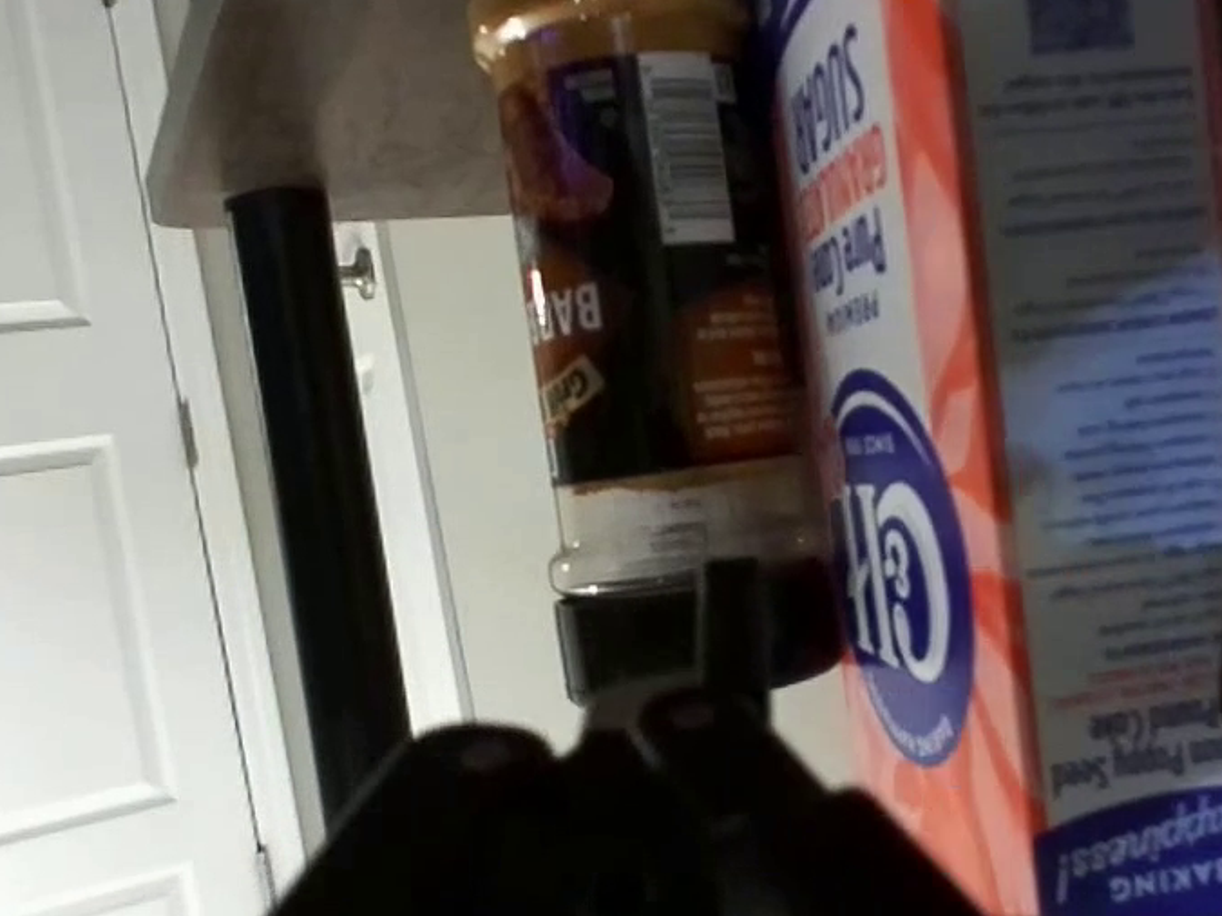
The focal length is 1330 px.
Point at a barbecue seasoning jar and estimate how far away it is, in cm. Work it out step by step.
Position in the image: (609, 19)
Endpoints: (529, 335), (779, 298)
Size in pixels = sqrt((779 - 529)**2 + (335 - 298)**2) = 253 px
True size ~ 4.8 cm
Depth = focal length * true size / size in pixels = 1330 * 4.8 / 253 = 25.2 cm
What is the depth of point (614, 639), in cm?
24.5
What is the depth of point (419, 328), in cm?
156.9
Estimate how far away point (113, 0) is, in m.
2.134
